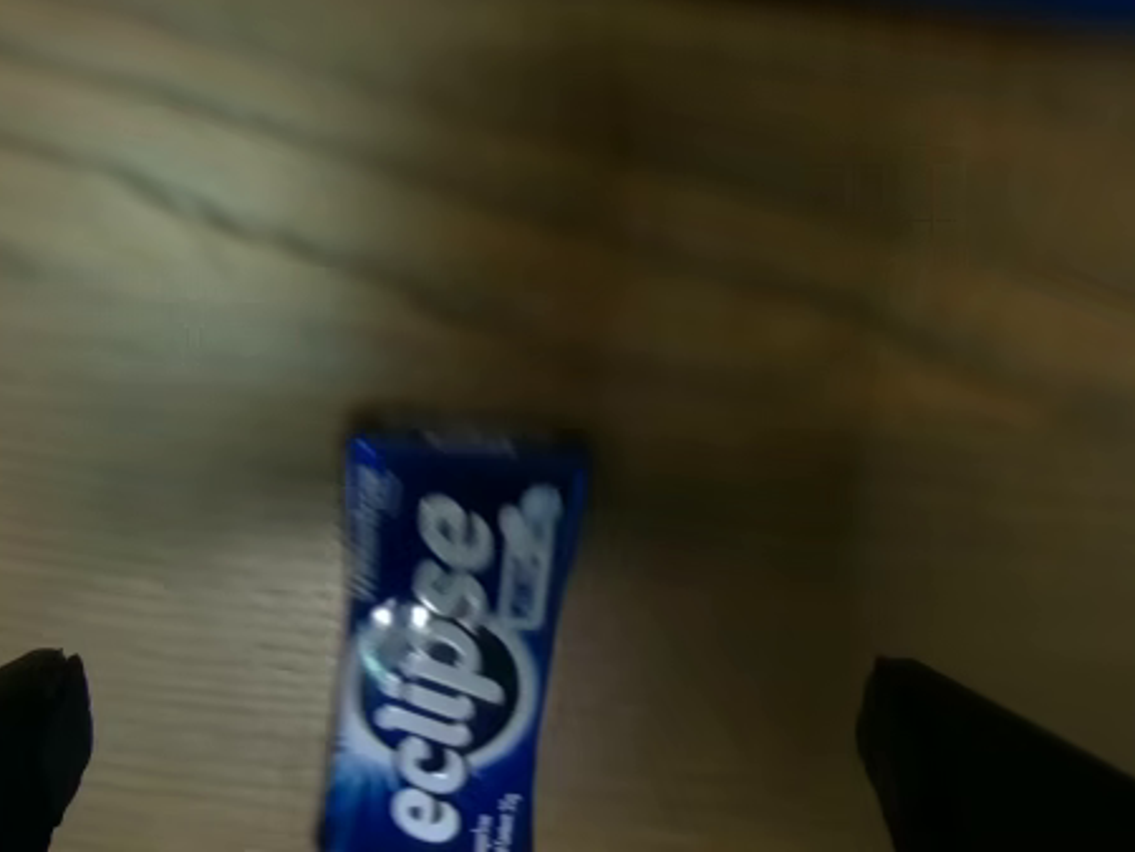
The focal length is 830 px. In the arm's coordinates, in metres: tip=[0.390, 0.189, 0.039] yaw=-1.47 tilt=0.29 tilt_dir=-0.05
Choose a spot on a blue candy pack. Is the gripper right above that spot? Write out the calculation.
Blue candy pack: pixel (447, 639)
Going straight down, the gripper lands at: (479, 575)
Offset right in the image ≈ -0.005 m
Offset up in the image ≈ -0.011 m
Image right, in the arm's axes = (cos(yaw), sin(yaw)) = (cos(-1.47), sin(-1.47)) = (0.101, -0.995)
Image up, in the arm's axes = (-sin(yaw), cos(yaw)) = (0.995, 0.101)
Move = offset right × image right + offset up × image up = -0.005 × (0.101, -0.995) + (-0.011) × (0.995, 0.101) = (-0.011, 0.004) m
New position = tip + move = (0.390, 0.189) + (-0.011, 0.004) = (0.379, 0.193) m
Distance to move = √((-0.011)² + 0.004²) = 0.012 m
Lined up (within 0.02 m)? 0.012 < 0.02, so yes
